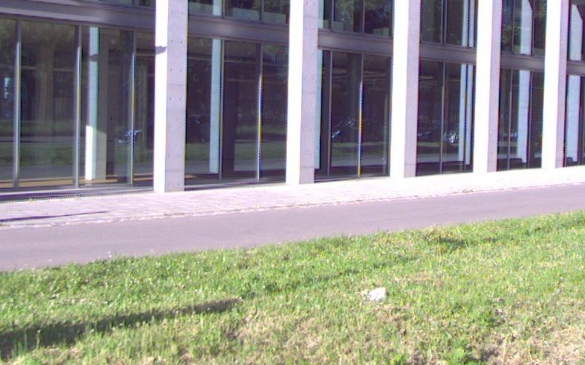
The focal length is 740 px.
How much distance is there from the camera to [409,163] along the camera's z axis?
67.7 ft

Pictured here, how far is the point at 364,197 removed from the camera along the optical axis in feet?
51.3

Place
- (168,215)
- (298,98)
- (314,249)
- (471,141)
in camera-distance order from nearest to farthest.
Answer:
1. (314,249)
2. (168,215)
3. (298,98)
4. (471,141)

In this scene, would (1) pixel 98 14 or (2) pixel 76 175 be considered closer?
(1) pixel 98 14

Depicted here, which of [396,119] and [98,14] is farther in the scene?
[396,119]

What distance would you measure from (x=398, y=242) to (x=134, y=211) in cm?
486

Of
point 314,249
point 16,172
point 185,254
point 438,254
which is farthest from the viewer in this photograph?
point 16,172

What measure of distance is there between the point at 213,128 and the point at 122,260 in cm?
1285

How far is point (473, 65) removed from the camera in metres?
27.8

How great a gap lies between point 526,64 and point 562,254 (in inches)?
797

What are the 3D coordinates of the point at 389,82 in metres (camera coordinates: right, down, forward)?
(2.99, -2.96, 22.75)

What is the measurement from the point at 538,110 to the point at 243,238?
22.7 m

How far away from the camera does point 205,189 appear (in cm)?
1608

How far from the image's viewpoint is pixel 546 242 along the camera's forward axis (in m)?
9.24

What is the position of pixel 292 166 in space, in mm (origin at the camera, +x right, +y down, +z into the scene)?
(5, -386, 18428)

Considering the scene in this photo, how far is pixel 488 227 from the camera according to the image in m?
11.6

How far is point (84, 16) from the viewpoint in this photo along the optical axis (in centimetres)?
1629

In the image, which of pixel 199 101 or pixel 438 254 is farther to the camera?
pixel 199 101

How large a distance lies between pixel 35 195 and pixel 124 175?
15.5ft

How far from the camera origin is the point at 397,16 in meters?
20.5

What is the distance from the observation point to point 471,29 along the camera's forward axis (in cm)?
2492

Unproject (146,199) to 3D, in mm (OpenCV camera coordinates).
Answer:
(-2790, 311, 14191)

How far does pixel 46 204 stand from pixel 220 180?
658 centimetres
